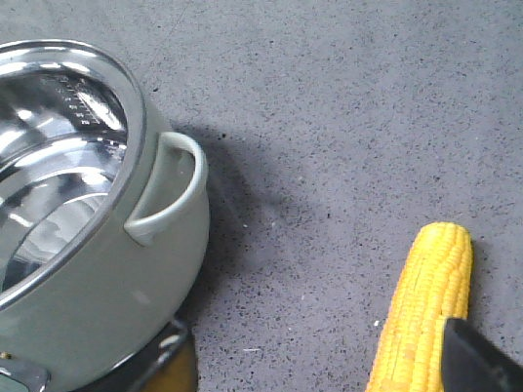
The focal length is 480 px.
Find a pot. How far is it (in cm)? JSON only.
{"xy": [104, 200], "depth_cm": 27.2}
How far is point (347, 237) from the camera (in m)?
0.391
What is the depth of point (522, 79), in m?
0.453
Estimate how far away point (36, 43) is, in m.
0.368
